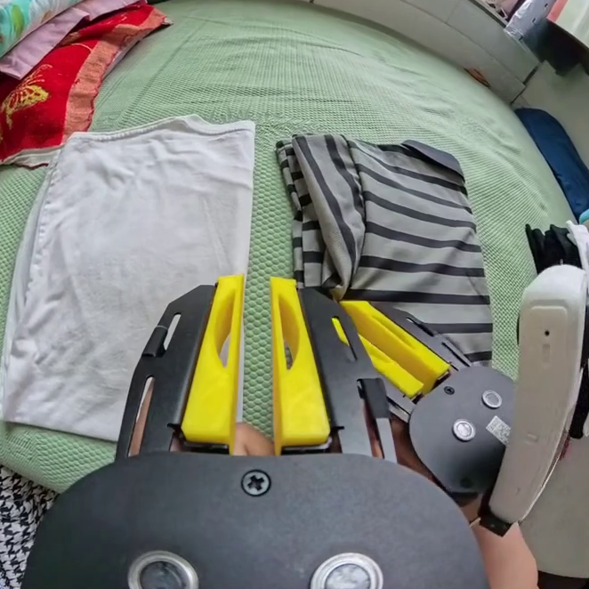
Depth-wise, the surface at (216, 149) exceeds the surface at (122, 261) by 2.5 inches.
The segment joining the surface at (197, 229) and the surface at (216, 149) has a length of 5.2 inches.
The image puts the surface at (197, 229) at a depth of 10.1 inches.
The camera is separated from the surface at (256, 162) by 12.2 inches.
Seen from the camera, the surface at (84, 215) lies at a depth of 9.1 inches.
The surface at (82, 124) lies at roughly 10.6 inches from the camera.
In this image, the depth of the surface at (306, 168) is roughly 11.7 inches.
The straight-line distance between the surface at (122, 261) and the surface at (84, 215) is 3.7 inches.
